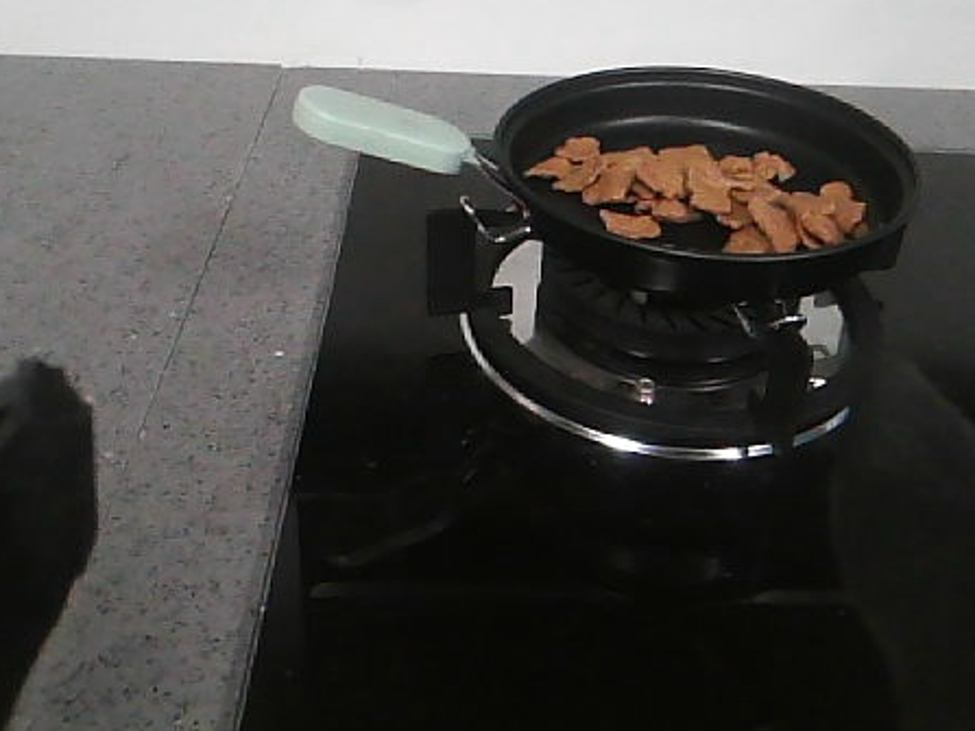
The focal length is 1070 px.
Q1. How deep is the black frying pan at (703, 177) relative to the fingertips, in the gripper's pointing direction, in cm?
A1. 31.2cm along the approach axis.

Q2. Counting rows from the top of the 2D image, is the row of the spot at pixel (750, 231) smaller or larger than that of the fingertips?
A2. The row number is smaller for the spot at pixel (750, 231).

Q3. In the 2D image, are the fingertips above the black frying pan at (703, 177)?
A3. No.

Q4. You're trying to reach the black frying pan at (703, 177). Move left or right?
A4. Right, as far as I can tell.

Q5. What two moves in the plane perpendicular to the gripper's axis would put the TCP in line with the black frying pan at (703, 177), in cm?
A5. The gripper should go 8.8cm to the right and 6.2cm down.

